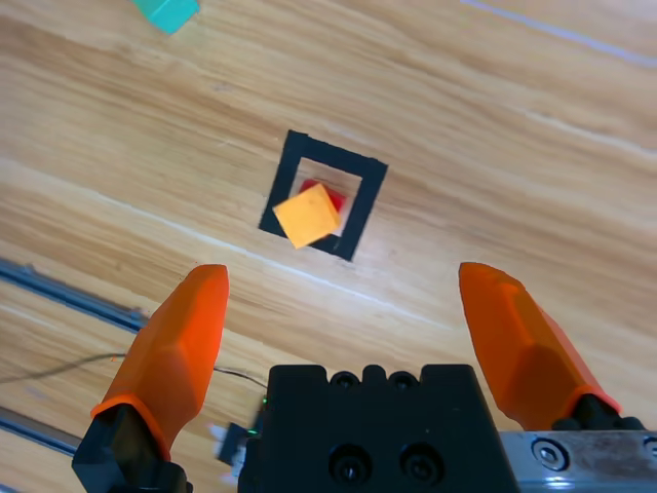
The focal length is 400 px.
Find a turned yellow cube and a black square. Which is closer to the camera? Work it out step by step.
Turned yellow cube: pixel (309, 218), depth ≈ 32.4 cm
Black square: pixel (300, 146), depth ≈ 39.1 cm
Comparison: 32.4 < 39.1
Answer: turned yellow cube
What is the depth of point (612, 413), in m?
0.086
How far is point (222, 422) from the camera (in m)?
0.467
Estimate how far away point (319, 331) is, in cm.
42.9
